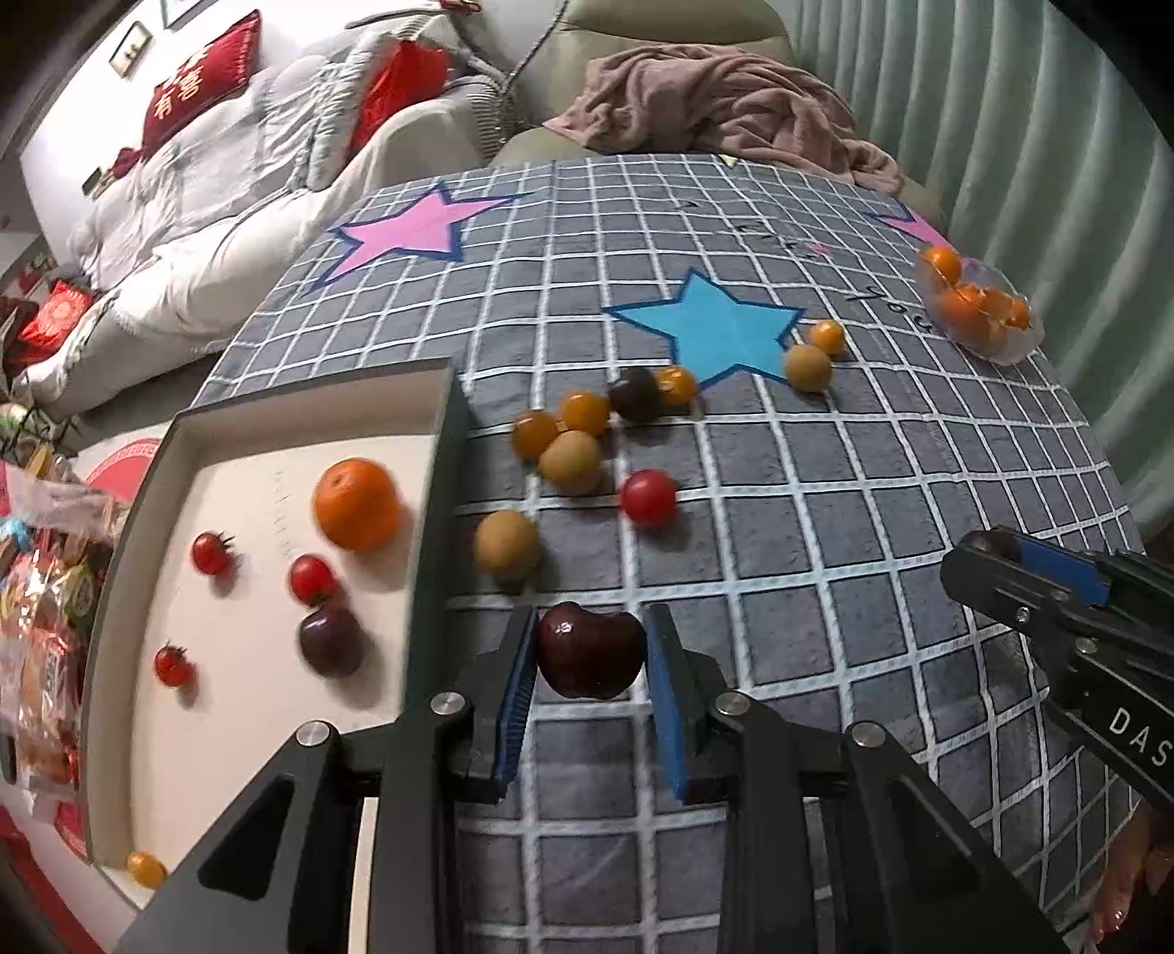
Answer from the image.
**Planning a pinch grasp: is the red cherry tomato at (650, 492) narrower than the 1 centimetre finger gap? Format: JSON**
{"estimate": false}

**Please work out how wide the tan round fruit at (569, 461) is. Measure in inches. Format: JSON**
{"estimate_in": 1}

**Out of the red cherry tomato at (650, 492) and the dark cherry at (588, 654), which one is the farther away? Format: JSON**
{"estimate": "red cherry tomato"}

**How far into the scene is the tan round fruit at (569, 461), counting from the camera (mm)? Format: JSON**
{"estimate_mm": 178}

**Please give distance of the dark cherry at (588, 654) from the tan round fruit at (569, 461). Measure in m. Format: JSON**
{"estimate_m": 0.09}

